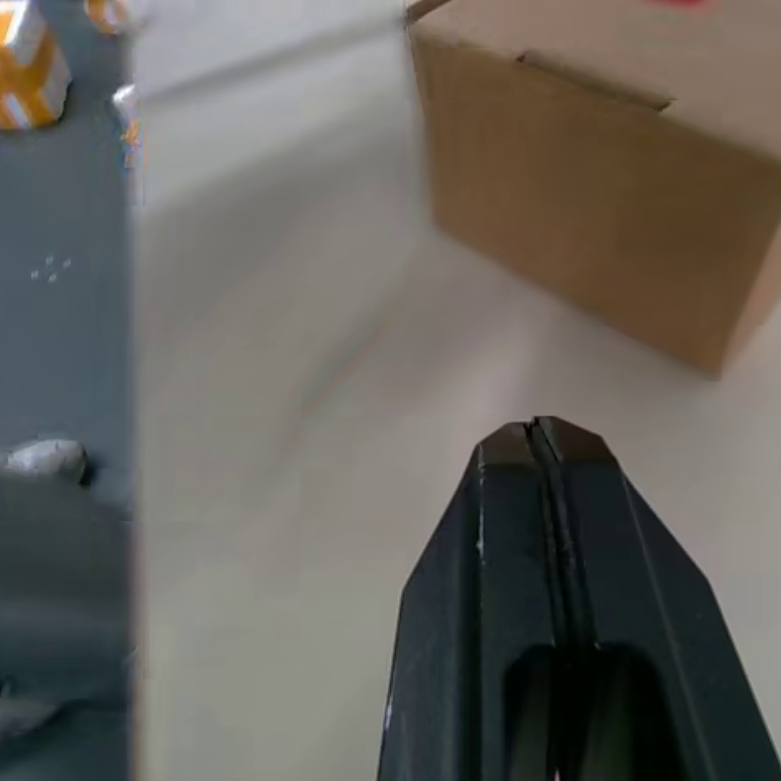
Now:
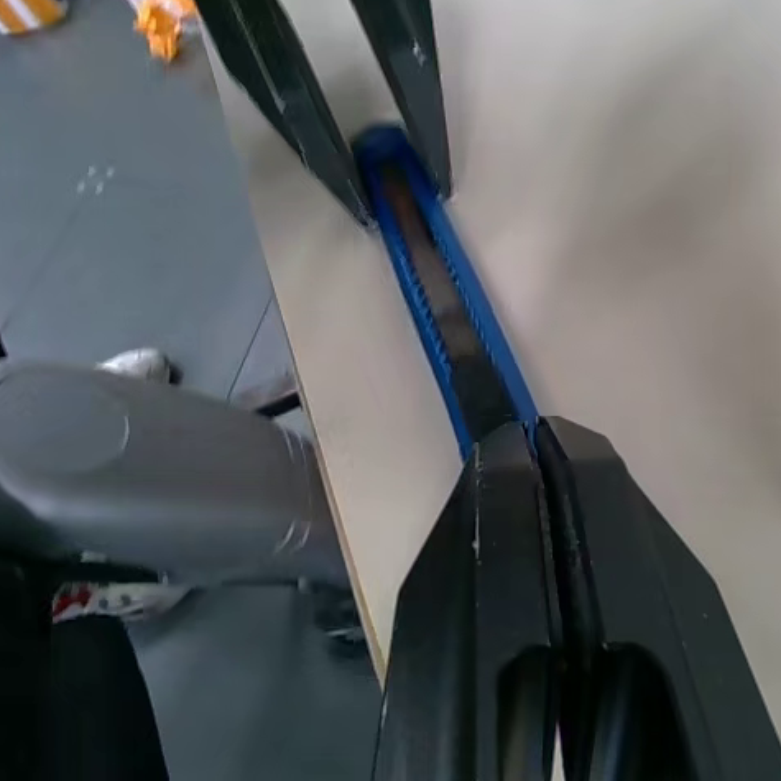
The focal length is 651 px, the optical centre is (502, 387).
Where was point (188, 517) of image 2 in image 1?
[58, 618]
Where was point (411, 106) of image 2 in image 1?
moved
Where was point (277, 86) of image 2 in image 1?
moved
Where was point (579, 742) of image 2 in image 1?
on the gripper
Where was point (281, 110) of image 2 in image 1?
moved
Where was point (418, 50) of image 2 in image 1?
moved
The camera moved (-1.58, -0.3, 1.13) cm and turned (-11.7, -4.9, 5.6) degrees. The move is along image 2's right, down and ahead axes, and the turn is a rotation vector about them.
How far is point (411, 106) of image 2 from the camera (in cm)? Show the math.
In image 1: it moved, so can't triangulate
Estimated depth ≈ 14.6 cm
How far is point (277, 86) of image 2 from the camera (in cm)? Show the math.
In image 1: it moved, so can't triangulate
Estimated depth ≈ 13.7 cm
